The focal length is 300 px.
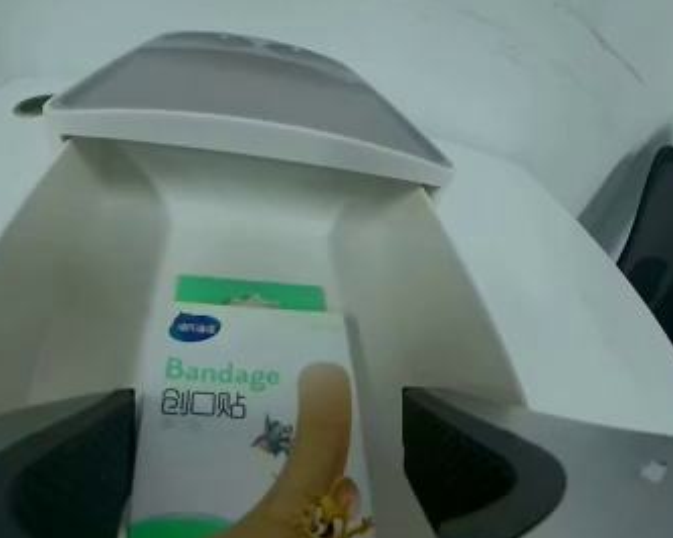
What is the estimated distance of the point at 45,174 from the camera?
0.276ft

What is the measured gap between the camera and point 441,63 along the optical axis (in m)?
0.426

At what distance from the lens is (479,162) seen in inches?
19.38

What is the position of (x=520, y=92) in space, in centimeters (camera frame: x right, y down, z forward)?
(35.3, -31.7, 48.9)

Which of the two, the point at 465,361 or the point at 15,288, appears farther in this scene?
the point at 465,361

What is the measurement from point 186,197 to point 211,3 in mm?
336

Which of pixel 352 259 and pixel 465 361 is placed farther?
pixel 352 259

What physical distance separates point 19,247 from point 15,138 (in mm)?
247

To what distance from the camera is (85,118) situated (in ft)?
0.289

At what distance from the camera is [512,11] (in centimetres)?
37.6

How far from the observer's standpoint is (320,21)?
345 millimetres

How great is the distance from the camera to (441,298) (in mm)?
128

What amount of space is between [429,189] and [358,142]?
50mm

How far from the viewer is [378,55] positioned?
399 mm

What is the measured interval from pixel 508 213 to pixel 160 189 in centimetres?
40.3

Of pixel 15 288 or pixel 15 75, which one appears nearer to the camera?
pixel 15 288

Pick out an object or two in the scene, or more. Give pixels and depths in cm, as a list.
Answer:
- open box (17, 324): 7.0 cm

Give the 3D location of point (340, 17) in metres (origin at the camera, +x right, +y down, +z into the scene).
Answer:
(0.018, -0.344, 0.346)
